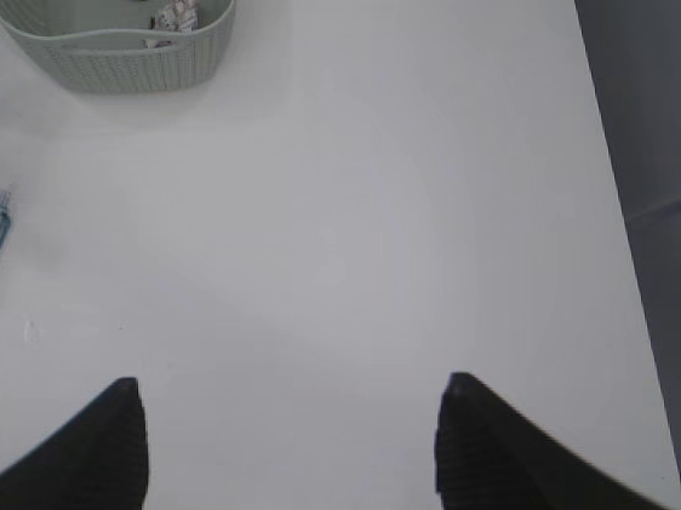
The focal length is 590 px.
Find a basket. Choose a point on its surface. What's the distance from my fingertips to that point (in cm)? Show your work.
Where the fingertips would meet: pixel (290, 392), depth ≈ 12.1 cm
Basket: pixel (113, 55), depth ≈ 37.1 cm
Ahead = object depth − fingertip depth = 37.1 − 12.1 = 25.0 cm
Right of the fingertips ≈ -11.2 cm
Down from the fingertips ≈ -15.7 cm
Total distance = √(ahead² + right² + down²) = √(25.0² + (-11.2)² + (-15.7)²) = 31.6 cm
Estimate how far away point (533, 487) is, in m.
0.079
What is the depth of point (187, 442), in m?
0.404
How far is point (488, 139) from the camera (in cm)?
47.5
